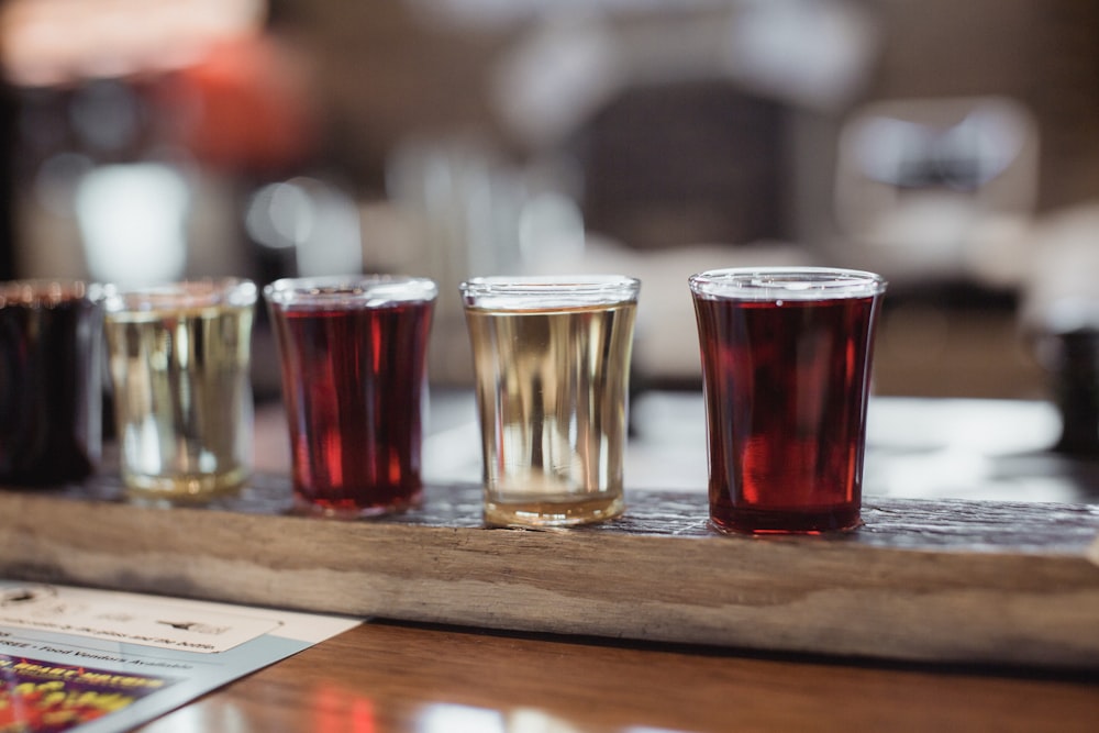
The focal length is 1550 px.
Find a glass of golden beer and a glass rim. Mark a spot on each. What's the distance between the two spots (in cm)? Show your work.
Glass of golden beer: at (551, 393), depth ≈ 44.4 cm
Glass rim: at (786, 284), depth ≈ 42.1 cm
Offset in the image plane ≈ 7.1 cm
Depth offset = 44.4 - 42.1 = 2.3 cm
Straight-line distance = √(offset in the image plane² + depth offset²) = √(7.1² + 2.3²) = 7.5 cm
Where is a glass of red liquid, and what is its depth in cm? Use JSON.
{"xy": [786, 395], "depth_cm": 42.0}
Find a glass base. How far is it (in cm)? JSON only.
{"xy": [785, 521], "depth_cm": 42.3}
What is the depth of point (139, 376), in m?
0.517
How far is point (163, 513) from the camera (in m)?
0.502
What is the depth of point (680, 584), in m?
0.425
